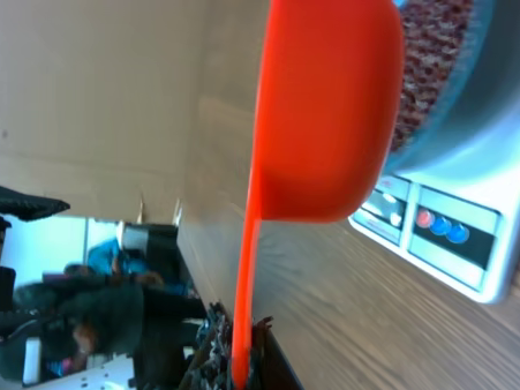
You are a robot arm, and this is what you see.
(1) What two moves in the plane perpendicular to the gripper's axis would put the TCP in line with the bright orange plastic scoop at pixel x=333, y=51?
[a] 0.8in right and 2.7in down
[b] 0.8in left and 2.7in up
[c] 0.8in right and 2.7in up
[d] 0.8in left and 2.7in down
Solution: [c]
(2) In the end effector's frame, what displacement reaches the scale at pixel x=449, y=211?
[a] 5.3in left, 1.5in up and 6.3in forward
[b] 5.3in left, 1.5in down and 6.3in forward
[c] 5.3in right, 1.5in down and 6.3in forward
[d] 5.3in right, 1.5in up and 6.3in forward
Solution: [c]
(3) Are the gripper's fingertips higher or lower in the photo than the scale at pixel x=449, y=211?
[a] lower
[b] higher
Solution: [a]
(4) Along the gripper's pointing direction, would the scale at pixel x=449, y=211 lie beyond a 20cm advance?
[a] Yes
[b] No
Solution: [b]
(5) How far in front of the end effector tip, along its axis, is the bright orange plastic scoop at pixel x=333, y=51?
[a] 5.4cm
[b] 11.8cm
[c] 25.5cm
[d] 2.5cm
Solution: [d]
